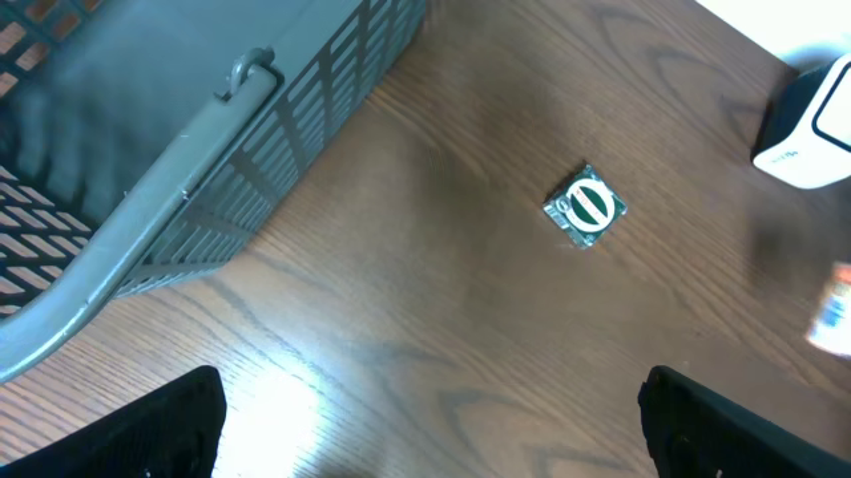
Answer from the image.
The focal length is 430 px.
(1) Where is the basket @ (137, 201) left-right relative to the gripper fingers, and how far, in m?
Solution: left by 0.109
(2) What's the along-axis gap between the gripper tips and the basket @ (137, 201), in m? Just the number.
Solution: 0.080
